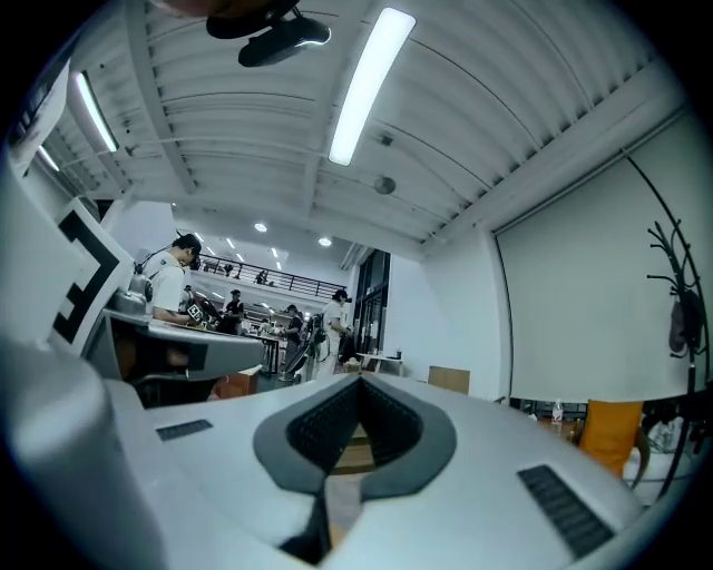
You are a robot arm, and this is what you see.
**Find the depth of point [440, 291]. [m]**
2.23 metres.

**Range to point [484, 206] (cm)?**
159 centimetres.

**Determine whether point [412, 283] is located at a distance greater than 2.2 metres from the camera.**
Yes.

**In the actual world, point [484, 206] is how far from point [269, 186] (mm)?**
2646 millimetres.

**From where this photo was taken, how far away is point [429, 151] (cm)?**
129 centimetres.

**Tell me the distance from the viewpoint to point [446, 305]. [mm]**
2073 millimetres.

